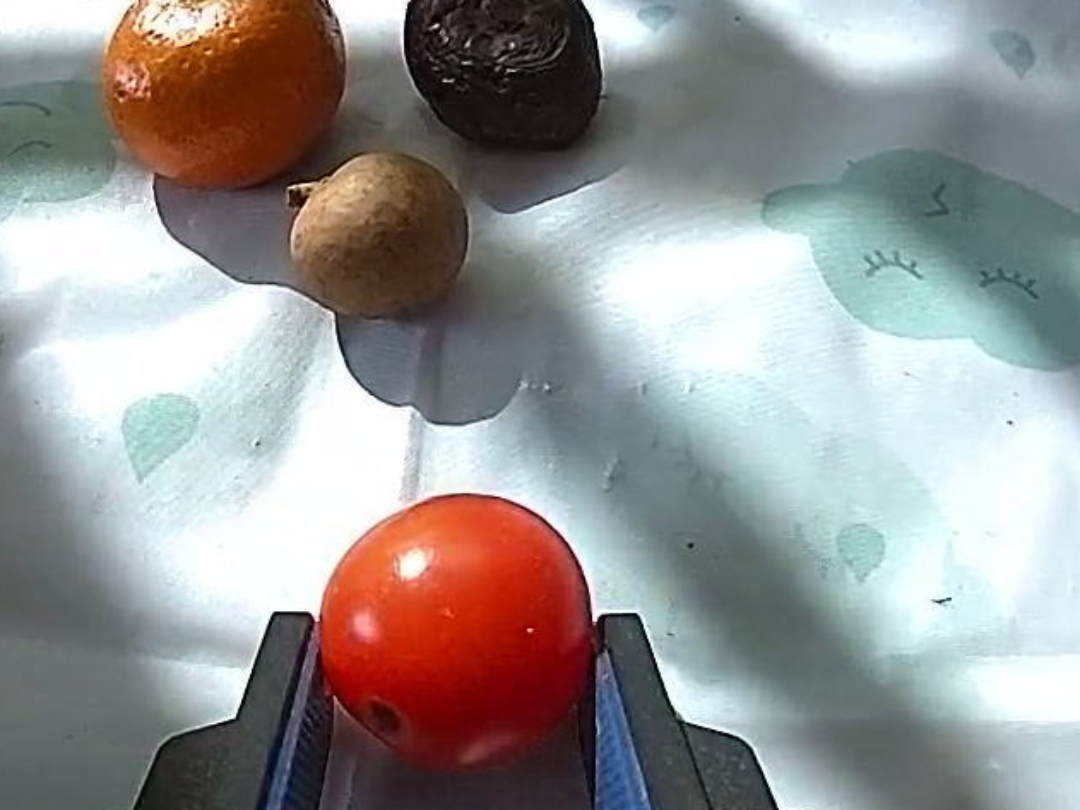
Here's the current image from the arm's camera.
Operator: Which sits closer to the camera, the small glossy red tomato or the orange at (x=225, y=67), in this frame?
Robot: the small glossy red tomato
Operator: the small glossy red tomato broader than 13 mm
Answer yes or no.
Robot: yes
Operator: the depth at the dark brown wrinkled round fruit at (x=502, y=45)?
Robot: 168 mm
Operator: Not the pixel distance, the real one: how far is the dark brown wrinkled round fruit at (x=502, y=45) from the orange at (x=225, y=67)?
Robot: 46 mm
